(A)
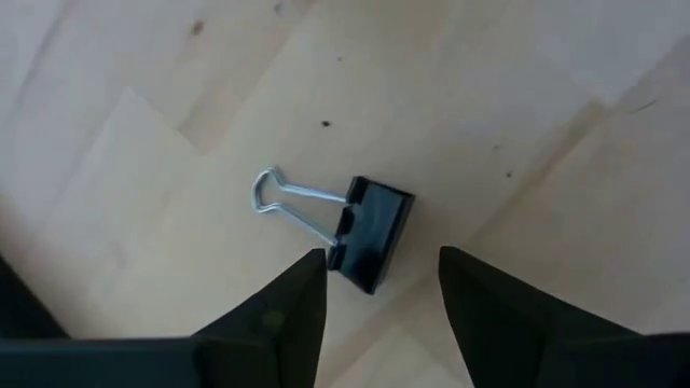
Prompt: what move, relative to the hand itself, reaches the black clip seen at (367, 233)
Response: 0.4 centimeters to the left, 0.9 centimeters up, 0.0 centimeters back

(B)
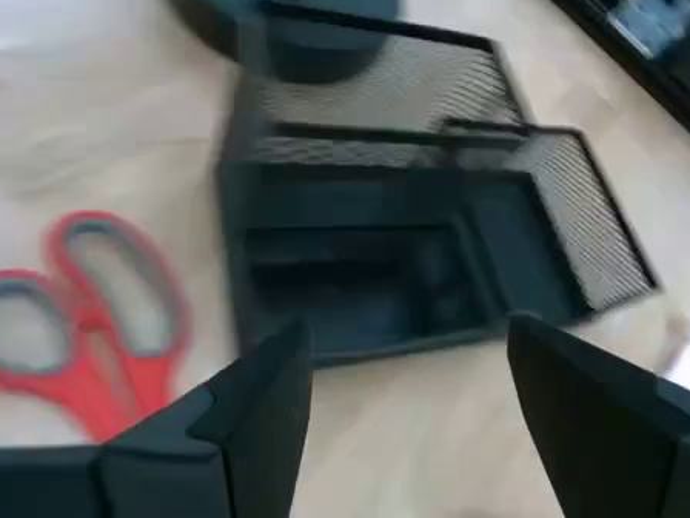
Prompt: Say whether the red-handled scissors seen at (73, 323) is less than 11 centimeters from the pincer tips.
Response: no

